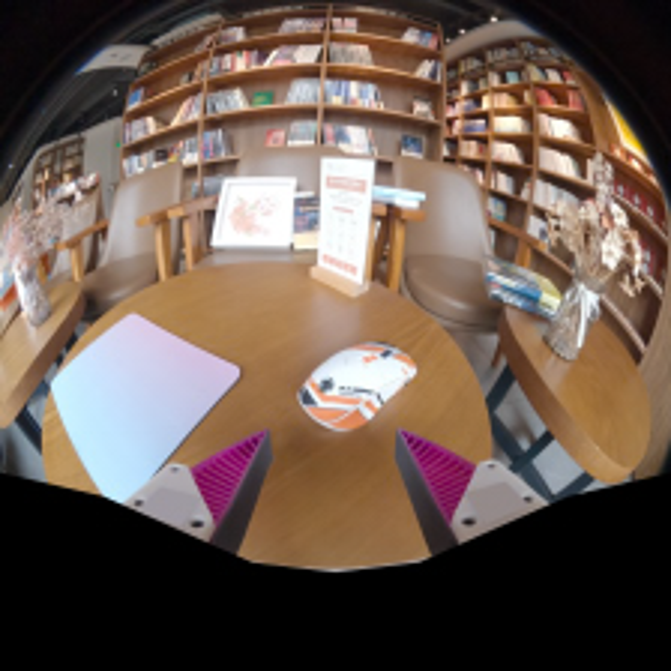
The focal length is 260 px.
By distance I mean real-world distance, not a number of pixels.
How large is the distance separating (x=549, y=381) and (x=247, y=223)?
3.149 feet

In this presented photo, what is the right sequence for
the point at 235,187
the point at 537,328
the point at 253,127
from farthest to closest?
1. the point at 253,127
2. the point at 235,187
3. the point at 537,328

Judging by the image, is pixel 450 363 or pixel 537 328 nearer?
pixel 450 363

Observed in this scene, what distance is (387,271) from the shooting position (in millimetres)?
775

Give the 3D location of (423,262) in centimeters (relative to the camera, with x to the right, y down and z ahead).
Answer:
(30.8, -25.2, 85.7)

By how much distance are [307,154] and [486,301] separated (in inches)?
33.10

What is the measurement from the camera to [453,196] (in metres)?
0.900

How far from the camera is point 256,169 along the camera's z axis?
2.759 feet

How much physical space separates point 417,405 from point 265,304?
0.255 m

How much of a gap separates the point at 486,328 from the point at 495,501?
2.279 feet

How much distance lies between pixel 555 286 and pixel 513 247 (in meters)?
0.741

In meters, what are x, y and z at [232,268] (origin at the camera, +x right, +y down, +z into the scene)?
(-0.204, -0.131, 0.478)

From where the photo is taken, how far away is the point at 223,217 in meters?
0.824

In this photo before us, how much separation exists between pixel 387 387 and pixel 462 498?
0.163 m

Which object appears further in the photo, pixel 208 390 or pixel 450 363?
pixel 450 363

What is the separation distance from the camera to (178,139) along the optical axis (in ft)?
4.451

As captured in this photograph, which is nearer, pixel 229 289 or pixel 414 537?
pixel 414 537

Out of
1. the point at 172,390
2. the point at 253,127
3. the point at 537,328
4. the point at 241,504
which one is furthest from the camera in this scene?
the point at 253,127

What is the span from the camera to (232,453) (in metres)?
0.115

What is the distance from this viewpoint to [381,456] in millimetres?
202

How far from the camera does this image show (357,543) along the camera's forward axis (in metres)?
0.140

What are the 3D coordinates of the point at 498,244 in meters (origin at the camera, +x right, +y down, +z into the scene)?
(1.854, -1.025, 2.427)

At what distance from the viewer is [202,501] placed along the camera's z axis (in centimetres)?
7.2
